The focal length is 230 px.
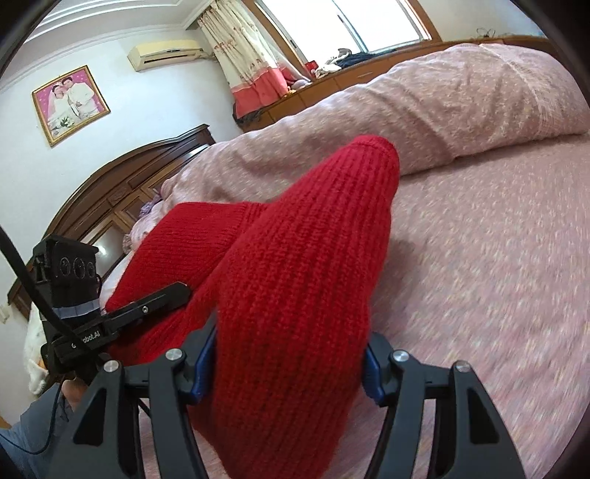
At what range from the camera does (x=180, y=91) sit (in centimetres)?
161.8

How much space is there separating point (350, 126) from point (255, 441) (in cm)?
35.8

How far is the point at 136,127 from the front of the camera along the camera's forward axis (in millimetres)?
1314

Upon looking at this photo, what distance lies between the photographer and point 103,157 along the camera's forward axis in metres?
1.117

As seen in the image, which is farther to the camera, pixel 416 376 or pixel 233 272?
pixel 233 272

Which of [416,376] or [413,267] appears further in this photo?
[413,267]

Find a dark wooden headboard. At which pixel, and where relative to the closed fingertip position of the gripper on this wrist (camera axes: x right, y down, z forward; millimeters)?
(122,184), offset (-1130, -504, 1092)

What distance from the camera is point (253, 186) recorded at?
1.281ft

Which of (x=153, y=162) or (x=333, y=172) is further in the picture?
(x=153, y=162)

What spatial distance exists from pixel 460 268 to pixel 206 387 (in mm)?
219

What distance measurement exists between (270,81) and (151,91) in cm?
117.4

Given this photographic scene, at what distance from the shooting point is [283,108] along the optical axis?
191.4 cm

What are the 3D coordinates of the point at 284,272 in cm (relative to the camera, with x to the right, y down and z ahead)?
(0.0, 0.8, 8.7)

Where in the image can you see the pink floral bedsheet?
(498, 265)

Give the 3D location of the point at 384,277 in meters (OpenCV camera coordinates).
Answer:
(0.104, 0.027, 0.218)

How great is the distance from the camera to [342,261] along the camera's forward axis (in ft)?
0.308

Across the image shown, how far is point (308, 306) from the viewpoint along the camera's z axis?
82 millimetres

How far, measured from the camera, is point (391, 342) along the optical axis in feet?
0.533
